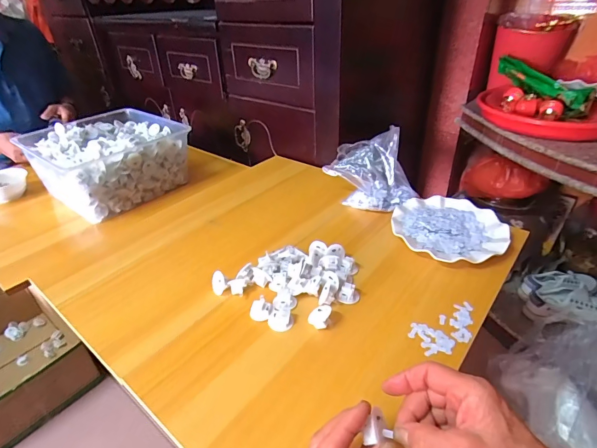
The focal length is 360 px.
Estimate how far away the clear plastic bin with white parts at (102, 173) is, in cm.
89.3
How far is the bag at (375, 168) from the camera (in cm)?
71.0
